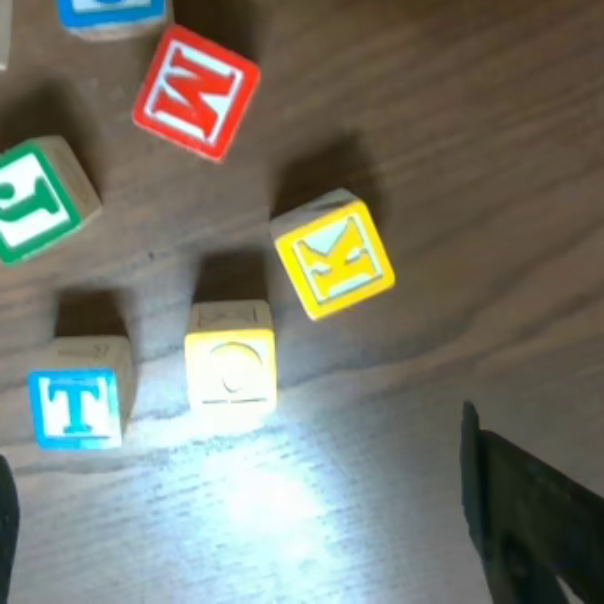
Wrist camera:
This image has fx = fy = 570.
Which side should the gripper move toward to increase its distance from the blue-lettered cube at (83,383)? right
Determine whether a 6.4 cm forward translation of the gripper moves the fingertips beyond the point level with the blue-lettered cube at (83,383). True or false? false
